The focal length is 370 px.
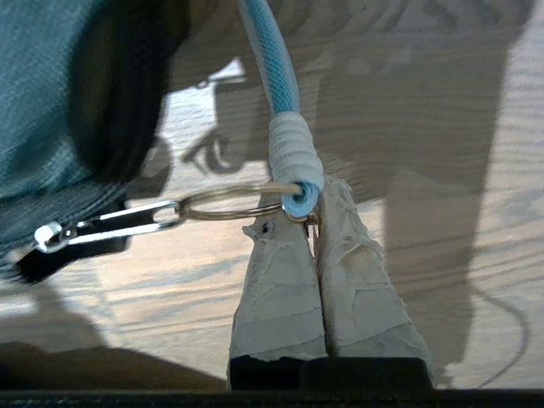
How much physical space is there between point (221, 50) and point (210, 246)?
0.494ft

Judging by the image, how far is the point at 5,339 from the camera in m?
0.326

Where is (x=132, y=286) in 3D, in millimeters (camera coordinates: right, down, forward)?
(-118, 70, 312)

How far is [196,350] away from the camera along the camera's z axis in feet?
1.216

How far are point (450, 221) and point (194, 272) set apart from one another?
22.6 centimetres

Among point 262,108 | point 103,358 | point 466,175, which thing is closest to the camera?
point 262,108

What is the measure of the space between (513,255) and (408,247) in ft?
0.378

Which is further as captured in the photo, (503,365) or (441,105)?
(503,365)

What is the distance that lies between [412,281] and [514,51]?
21.1cm

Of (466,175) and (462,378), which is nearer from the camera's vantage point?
(466,175)

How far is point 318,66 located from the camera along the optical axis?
23.3 cm

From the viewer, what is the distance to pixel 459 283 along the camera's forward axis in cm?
36.4

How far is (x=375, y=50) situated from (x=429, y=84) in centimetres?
4.7

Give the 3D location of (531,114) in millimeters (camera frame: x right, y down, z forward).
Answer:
(194, -67, 270)

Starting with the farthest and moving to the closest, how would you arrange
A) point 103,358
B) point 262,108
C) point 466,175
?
point 103,358 > point 466,175 > point 262,108

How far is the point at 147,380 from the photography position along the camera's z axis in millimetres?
385

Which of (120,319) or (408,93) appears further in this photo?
(120,319)

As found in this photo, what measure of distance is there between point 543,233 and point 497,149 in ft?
0.397

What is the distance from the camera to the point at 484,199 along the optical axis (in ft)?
1.011

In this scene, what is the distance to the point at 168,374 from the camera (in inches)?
15.11

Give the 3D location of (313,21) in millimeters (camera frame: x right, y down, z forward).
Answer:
(24, -109, 218)

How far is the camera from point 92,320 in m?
0.328

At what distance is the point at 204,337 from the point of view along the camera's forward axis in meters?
0.361
